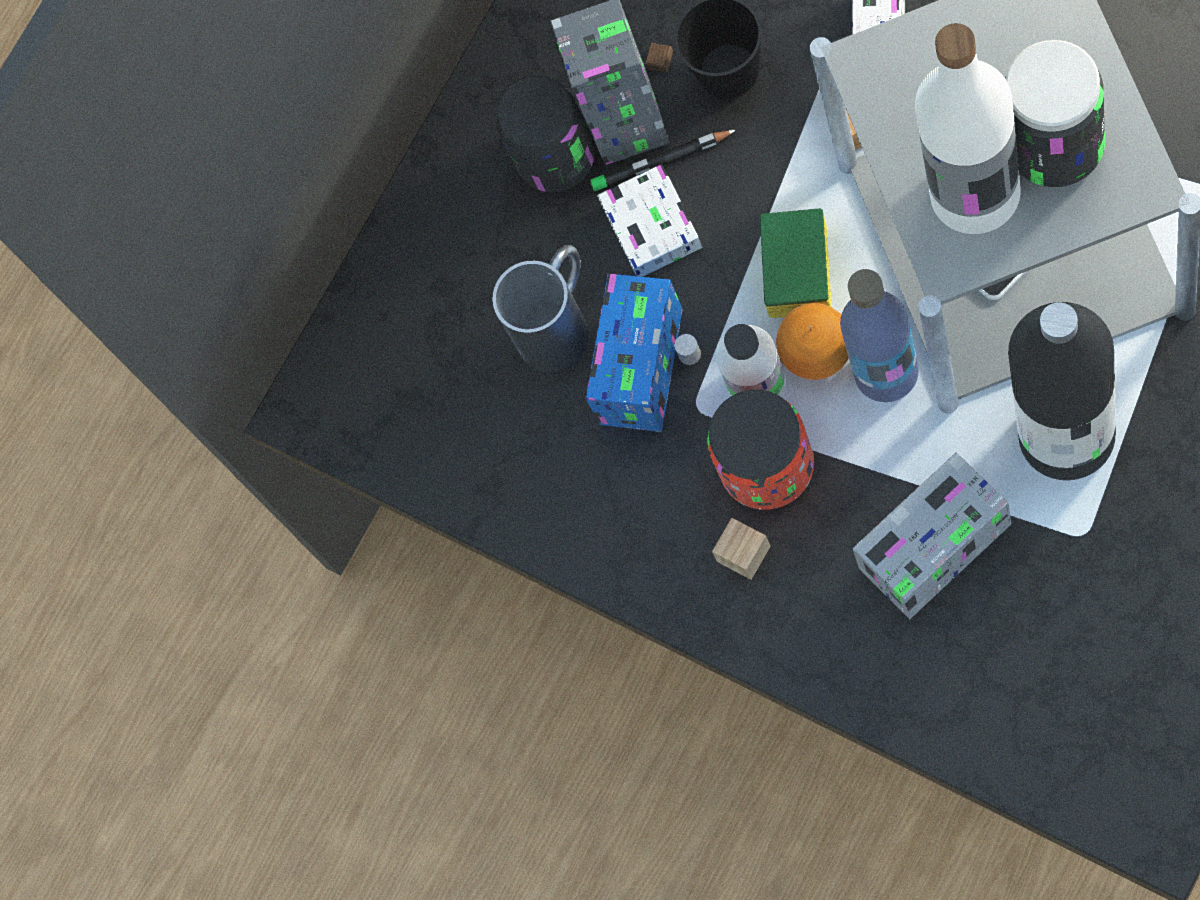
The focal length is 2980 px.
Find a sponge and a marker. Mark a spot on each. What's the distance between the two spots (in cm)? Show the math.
Sponge: at (794, 260), depth ≈ 277.1 cm
Marker: at (658, 160), depth ≈ 285.5 cm
Gap across the image ≈ 16.1 cm
Depth gap = 285.5 − 277.1 = 8.4 cm
Straight-line distance = √(gap across the image² + depth gap²) = √(16.1² + 8.4²) = 18.2 cm
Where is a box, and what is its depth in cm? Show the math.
Pixel: (634, 352)
Edge pixels: (621, 426), (647, 277)
Size in the image = √((647 − 621)² + (426 − 277)²) = 151 px
True size ≈ 14.0 cm
Distance = focal length × true size ÷ size in the image = 2980 × 14.0 ÷ 151 = 276.3 cm
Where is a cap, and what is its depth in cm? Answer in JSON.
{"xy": [687, 349], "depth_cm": 277.6}
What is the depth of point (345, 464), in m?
2.830
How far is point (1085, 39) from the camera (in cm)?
254.4
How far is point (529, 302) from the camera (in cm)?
281.8
